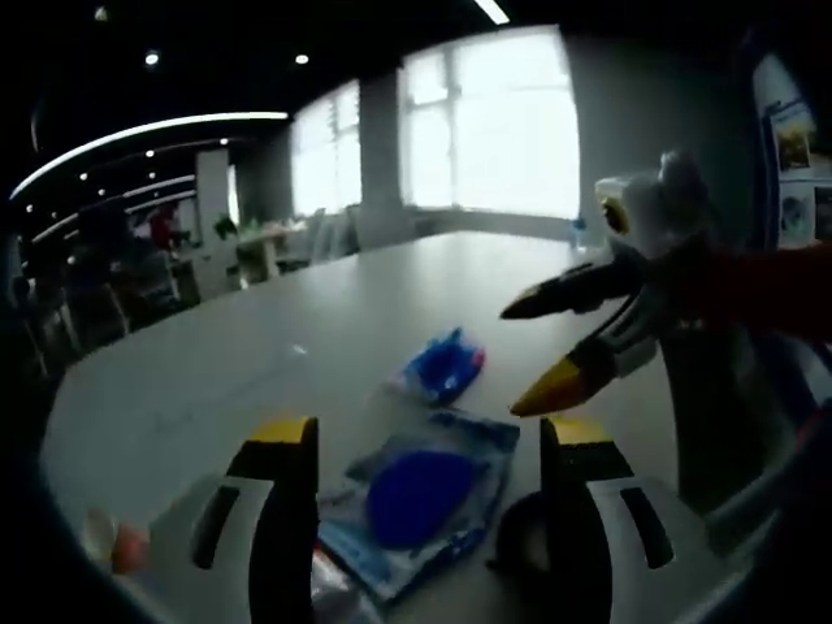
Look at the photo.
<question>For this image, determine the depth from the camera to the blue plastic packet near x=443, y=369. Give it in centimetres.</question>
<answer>Close to 37.5 cm.</answer>
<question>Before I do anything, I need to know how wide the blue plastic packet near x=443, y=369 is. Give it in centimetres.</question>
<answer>That'd be about 7.6 cm.</answer>
